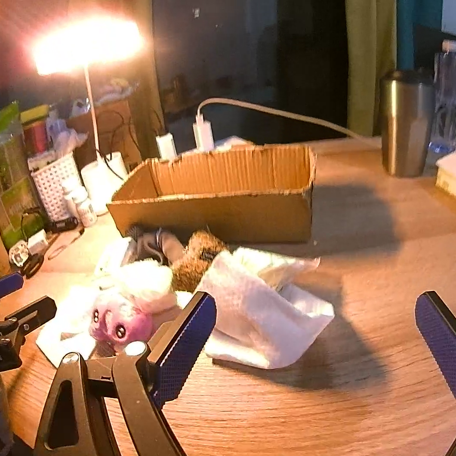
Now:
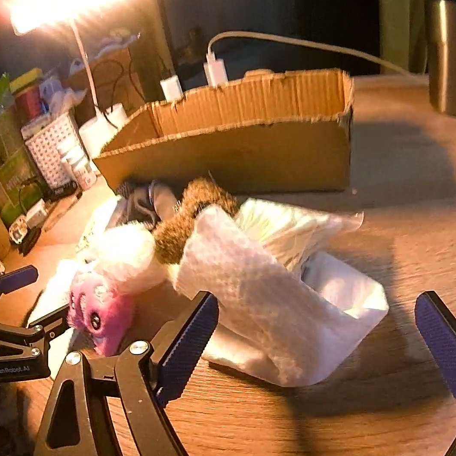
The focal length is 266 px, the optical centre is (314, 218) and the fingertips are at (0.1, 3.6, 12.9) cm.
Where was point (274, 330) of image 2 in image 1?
[263, 327]
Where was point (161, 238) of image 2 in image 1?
[177, 272]
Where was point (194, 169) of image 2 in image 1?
[193, 221]
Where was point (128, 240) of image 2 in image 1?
[150, 272]
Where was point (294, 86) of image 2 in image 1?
[271, 157]
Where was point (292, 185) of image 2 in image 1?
[269, 237]
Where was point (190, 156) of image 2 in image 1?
[191, 212]
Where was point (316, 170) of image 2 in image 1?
[287, 227]
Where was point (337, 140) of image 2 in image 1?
[302, 206]
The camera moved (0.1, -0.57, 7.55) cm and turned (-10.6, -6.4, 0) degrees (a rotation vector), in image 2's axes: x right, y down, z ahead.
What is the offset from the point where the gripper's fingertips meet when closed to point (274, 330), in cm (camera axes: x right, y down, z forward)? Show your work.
In image 1: (263, 327)
Lens distortion: small
Corrected for the turn = (263, 327) rotated by (10.6, 6.4, 0) degrees = (295, 272)
Parallax in y = 272 - 330 = -58 px
Pixels from centre = 272 - 218 = 54 px
Depth = (focal length * move down - pixels from centre * move ahead) / parallax = (266 * (-0.57) - 54 * 7.55) / (-58) = (-151.62 - 407.7) / (-58) = -559.32 / (-58) = 9.6 cm
Right of the camera ≈ -1.6 cm
Down from the camera ≈ 4.4 cm
From the fingertips = (right, down, depth) - fingertips = (-1.6, 4.4, 9.6) - (0.1, 3.6, 12.9) = (-1.7, 0.8, -3.3) cm
Between the fingers? maybe
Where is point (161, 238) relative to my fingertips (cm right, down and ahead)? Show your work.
In image 1: (177, 272)
Lens distortion: significant, but it mostly cancels in the depth
Corrected for the turn = (177, 272) rotated by (10.6, 6.4, 0) degrees = (215, 221)
Parallax in x = 215 - 161 = 54 px
Pixels from centre = 215 - 314 = -99 px
Depth = (focal length * move right - pixels from centre * move ahead) / parallax = (266 * 0.1 - (-99) * 7.55) / 54 = (26.6 - (-747.45)) / 54 = 774.05 / 54 = 14.3 cm
Right of the camera ≈ -9.4 cm
Down from the camera ≈ 1.2 cm
From the fingertips = (right, down, depth) - fingertips = (-9.4, 1.2, 14.3) - (0.1, 3.6, 12.9) = (-9.5, -2.4, 1.4) cm
Between the fingers? no
